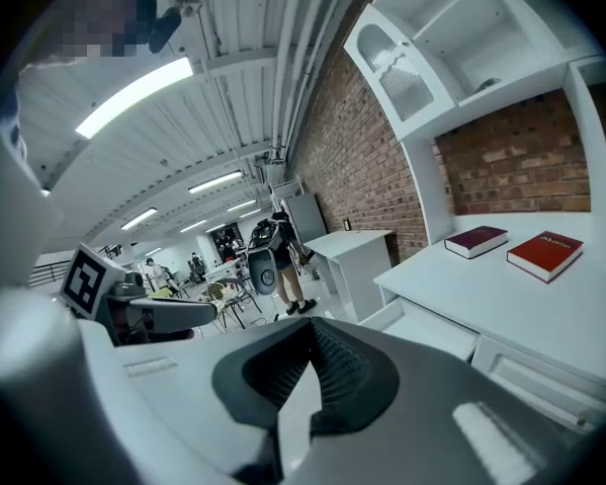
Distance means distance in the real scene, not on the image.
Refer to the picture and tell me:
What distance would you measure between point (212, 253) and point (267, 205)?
80.28 inches

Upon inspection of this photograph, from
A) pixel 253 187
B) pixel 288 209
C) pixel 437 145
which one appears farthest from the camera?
pixel 253 187

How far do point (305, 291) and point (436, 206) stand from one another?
6.809 feet

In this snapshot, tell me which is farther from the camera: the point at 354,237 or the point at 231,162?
the point at 231,162

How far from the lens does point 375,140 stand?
0.959m

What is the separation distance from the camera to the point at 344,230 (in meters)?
2.069

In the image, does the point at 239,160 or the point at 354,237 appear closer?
the point at 354,237

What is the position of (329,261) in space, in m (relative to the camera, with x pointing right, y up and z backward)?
(0.248, -0.183, -1.421)

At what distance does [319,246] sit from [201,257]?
3844 millimetres

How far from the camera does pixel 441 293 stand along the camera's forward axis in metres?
0.309

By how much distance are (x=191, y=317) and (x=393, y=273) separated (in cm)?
59.8

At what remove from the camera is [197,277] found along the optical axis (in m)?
3.777

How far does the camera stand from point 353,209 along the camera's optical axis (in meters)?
1.661

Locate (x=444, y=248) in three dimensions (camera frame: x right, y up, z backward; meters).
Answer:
(0.595, -0.025, -0.497)

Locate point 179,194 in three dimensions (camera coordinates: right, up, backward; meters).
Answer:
(-3.083, 1.178, -3.160)

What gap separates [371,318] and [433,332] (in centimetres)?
22.6

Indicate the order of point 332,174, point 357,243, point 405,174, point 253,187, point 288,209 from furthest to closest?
point 253,187 > point 288,209 > point 332,174 > point 357,243 > point 405,174

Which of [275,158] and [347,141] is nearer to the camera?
[347,141]

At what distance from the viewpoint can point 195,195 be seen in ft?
11.778

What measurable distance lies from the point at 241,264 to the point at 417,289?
128.66 inches

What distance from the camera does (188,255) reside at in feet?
12.443

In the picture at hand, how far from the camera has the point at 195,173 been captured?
2.502 m

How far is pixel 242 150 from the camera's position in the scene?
2.640 meters
